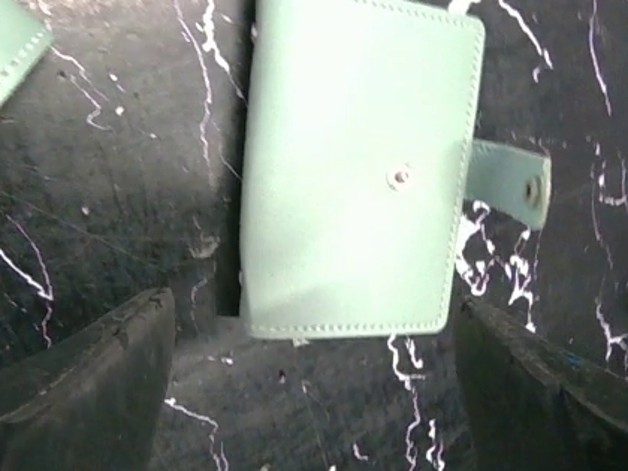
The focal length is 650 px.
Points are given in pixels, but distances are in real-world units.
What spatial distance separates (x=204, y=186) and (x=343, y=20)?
0.064 metres

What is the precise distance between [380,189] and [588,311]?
13.5cm

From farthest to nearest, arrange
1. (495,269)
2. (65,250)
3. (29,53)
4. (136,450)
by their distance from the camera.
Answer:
1. (495,269)
2. (65,250)
3. (29,53)
4. (136,450)

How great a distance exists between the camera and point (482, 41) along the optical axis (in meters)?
0.212

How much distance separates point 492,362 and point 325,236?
88 millimetres

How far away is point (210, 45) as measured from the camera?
18.9cm

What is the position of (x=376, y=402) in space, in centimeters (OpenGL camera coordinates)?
(2.3, -6.2, -23.9)

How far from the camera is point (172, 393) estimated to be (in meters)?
0.204

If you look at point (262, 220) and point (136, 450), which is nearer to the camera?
point (136, 450)

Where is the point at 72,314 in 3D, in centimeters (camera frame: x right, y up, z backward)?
(-6.9, -2.3, -18.6)

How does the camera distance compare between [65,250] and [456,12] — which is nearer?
[65,250]

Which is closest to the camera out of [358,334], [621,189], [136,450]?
[136,450]

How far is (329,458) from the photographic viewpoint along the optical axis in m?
0.234

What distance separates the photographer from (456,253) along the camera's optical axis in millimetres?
219

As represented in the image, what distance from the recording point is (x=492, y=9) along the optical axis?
0.750 ft

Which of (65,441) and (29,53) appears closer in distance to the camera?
(65,441)

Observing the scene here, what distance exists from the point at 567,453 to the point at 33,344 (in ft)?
0.497

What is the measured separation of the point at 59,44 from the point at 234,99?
0.166 feet

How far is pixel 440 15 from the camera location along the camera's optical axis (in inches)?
7.99

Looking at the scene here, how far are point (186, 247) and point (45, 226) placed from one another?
40 millimetres

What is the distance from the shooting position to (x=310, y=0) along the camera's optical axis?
18.2cm

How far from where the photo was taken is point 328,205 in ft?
0.631

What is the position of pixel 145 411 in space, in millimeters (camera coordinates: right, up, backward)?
(-33, -34, -126)
